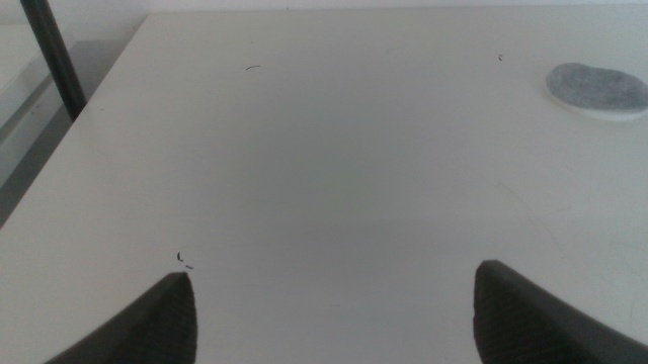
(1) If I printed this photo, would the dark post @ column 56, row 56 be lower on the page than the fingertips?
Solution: no
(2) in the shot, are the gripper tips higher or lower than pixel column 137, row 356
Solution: higher
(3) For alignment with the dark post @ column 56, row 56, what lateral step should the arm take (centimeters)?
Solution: left: 22.4 centimetres
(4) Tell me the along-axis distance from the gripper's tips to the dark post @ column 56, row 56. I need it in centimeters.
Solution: roughly 29.6 centimetres
